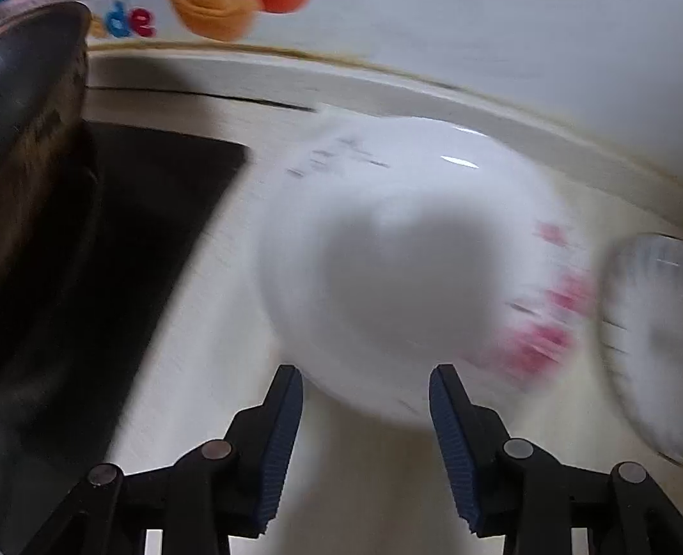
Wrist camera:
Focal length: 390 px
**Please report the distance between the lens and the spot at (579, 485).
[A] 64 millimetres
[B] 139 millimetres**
A

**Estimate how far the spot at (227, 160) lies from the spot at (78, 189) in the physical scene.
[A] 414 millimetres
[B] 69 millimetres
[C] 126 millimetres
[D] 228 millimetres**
C

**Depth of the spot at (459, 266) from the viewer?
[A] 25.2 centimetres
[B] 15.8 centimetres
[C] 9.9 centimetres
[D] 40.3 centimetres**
A

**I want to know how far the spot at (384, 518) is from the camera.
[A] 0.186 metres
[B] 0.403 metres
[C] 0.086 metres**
A

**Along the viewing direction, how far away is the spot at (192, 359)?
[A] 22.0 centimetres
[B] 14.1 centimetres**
A

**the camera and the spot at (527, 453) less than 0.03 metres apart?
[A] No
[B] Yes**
A

